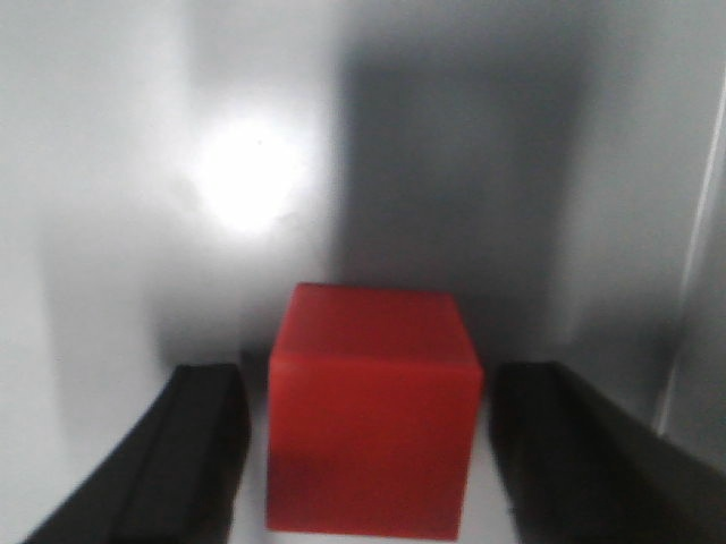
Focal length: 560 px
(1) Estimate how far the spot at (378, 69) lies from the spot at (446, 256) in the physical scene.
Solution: about 4.3cm
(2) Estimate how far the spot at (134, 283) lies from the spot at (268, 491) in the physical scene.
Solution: about 6.0cm
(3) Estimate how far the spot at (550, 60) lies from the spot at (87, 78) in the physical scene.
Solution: about 9.5cm
